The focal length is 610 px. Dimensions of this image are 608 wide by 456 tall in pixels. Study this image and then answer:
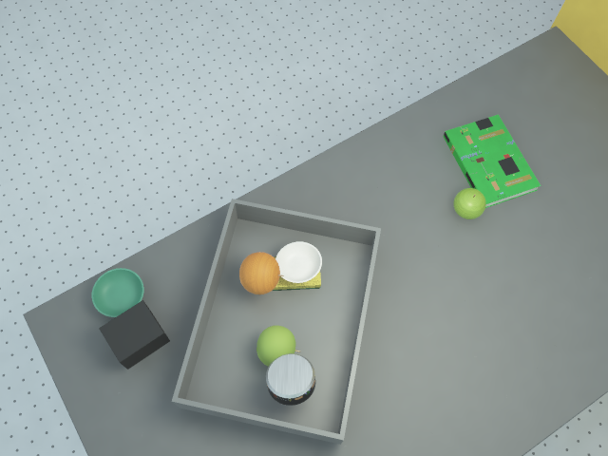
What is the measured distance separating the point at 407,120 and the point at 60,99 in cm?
145.3

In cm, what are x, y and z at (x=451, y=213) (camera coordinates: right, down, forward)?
(31.2, -3.1, 127.9)

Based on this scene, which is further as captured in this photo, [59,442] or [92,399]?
[59,442]

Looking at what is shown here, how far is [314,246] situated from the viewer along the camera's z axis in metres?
1.24

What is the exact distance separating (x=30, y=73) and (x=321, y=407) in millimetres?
1838

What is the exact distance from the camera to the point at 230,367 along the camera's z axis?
1.13 metres

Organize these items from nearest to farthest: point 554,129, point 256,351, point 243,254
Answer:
1. point 256,351
2. point 243,254
3. point 554,129

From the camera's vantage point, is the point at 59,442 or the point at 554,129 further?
the point at 59,442

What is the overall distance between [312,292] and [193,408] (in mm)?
313

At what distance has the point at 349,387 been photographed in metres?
1.05

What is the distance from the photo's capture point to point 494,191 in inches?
50.34

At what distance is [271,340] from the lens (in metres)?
1.08

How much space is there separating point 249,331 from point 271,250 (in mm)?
172

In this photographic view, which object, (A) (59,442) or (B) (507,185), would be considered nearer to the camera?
(B) (507,185)

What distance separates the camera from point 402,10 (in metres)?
2.46

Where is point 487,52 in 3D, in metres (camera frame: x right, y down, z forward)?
(0.720, -0.687, 2.374)

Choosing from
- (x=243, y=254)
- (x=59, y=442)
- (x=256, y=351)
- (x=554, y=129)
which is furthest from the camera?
(x=59, y=442)

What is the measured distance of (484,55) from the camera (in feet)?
7.77

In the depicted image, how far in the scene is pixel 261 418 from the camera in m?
1.03

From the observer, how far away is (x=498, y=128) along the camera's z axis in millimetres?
1345

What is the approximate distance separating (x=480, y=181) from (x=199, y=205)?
1.07m

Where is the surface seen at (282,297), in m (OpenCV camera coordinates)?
(-0.042, 0.137, 1.192)

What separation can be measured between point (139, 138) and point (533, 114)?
54.12 inches
